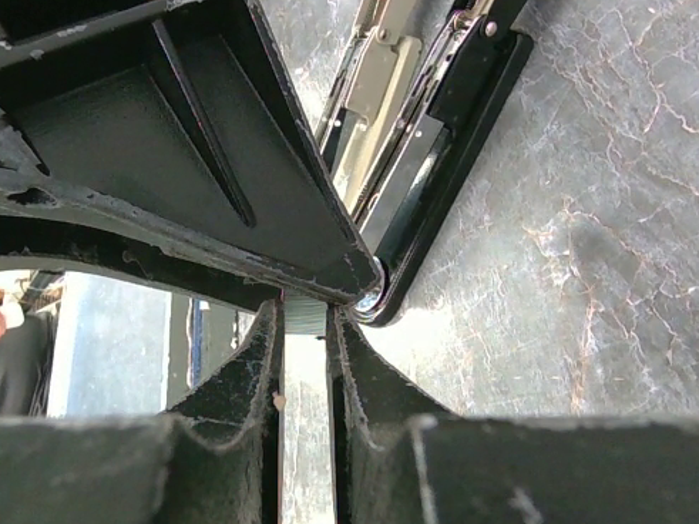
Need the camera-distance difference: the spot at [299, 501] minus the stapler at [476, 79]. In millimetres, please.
69 mm.
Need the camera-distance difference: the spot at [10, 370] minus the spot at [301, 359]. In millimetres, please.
595 mm.
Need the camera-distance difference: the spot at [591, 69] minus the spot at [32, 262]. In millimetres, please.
69 mm.
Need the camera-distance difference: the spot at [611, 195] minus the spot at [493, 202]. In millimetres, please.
-40 mm.
